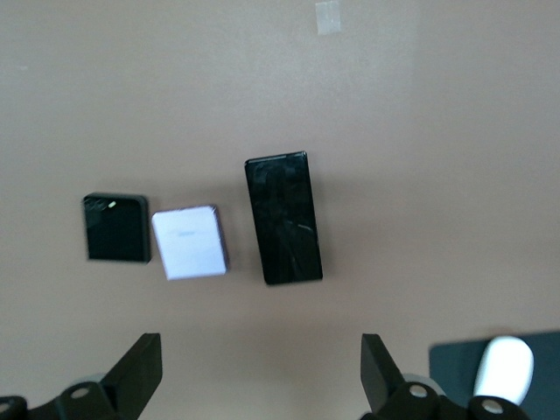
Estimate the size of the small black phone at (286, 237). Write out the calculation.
Real size ≈ 15.3 cm
Edges: (275, 156), (293, 282)
Size in pixels = √((293 − 275)² + (282 − 156)²) = 127 px
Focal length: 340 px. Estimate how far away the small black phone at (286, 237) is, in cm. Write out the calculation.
Depth = focal length × real size ÷ size in pixels = 340 × 15.3 ÷ 127 = 41.0 cm
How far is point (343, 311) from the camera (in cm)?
44.0
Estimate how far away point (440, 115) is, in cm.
37.2
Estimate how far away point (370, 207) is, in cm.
40.3
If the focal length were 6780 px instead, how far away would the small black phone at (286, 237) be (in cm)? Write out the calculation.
Depth = focal length × real size ÷ size in pixels = 6780 × 15.3 ÷ 127 = 816.8 cm
